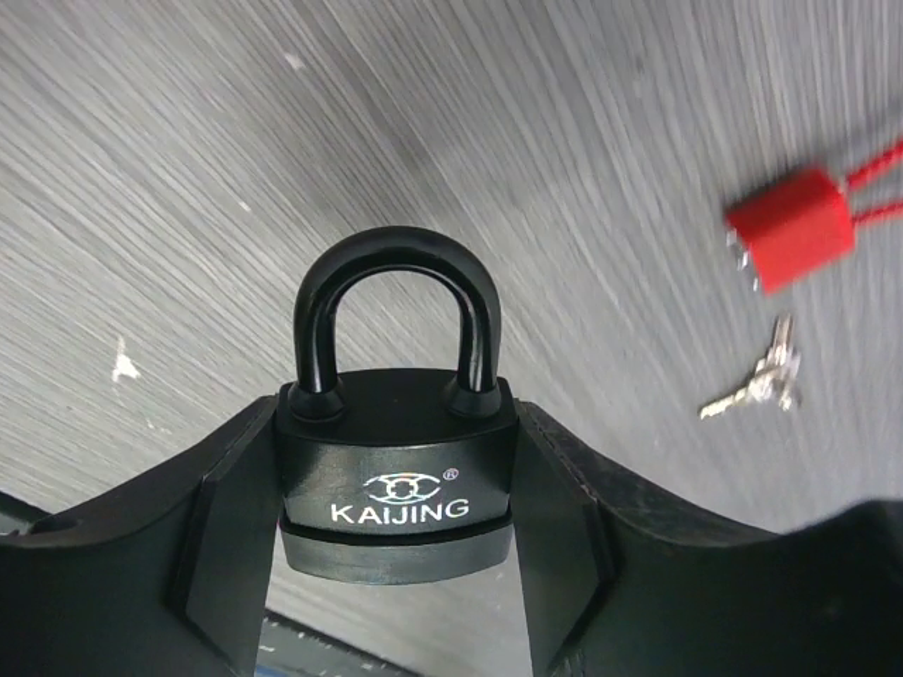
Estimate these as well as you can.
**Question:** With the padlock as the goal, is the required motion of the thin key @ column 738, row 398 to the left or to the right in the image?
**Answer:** left

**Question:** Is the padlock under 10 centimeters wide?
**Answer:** yes

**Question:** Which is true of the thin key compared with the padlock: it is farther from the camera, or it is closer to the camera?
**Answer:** farther

